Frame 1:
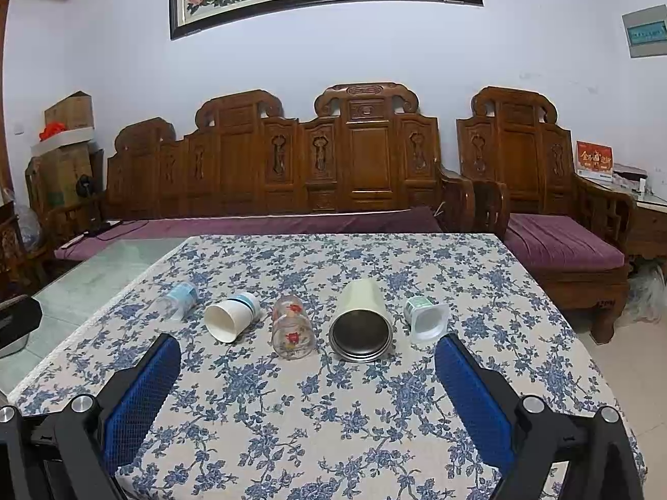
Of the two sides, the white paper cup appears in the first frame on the left.
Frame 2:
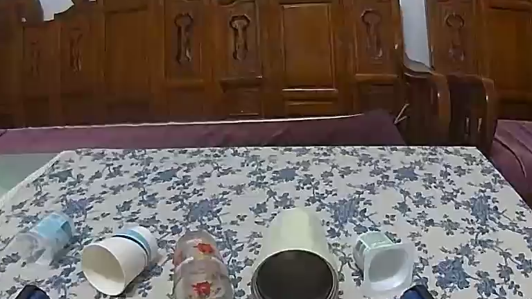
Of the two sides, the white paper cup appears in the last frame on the left.
